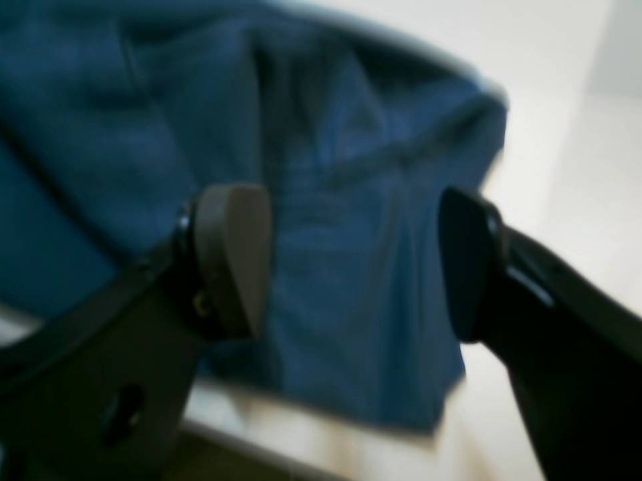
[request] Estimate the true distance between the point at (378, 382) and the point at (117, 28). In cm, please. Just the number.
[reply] 23
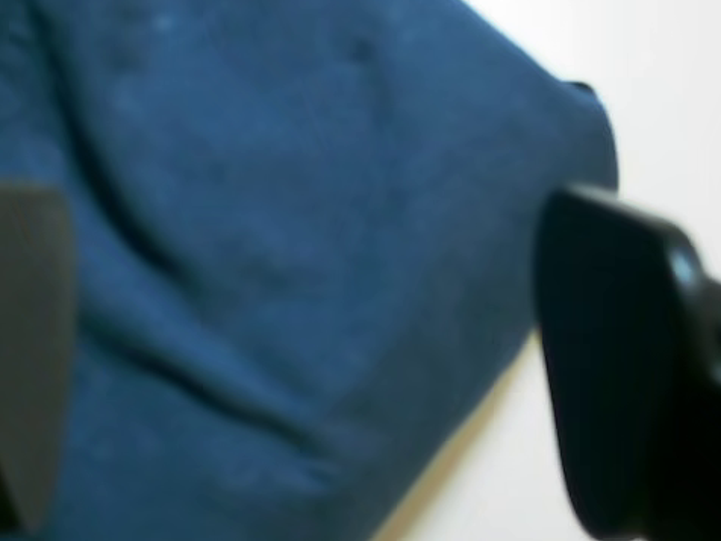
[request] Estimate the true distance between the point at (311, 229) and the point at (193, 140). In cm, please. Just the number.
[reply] 3
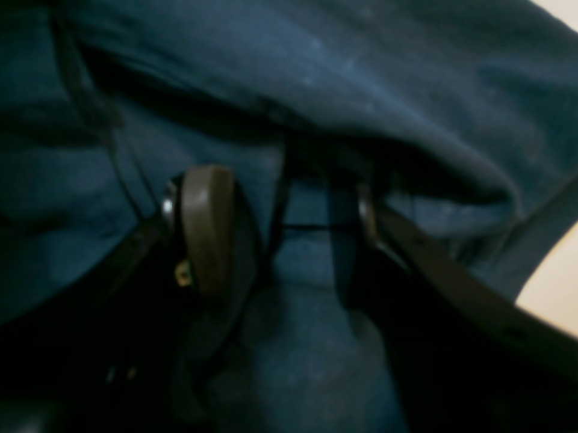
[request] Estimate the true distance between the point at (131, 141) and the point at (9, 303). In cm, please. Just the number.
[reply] 7
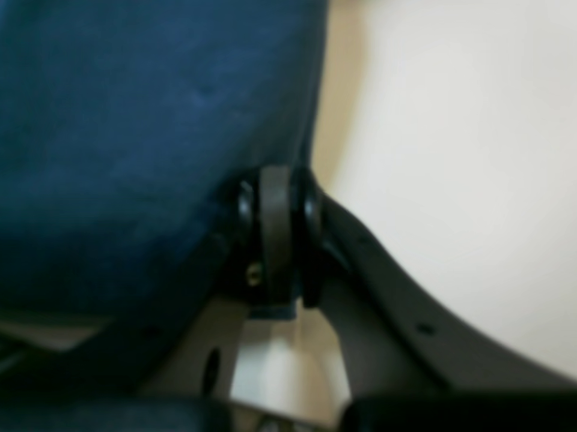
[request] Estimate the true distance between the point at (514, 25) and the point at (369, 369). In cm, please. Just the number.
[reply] 16
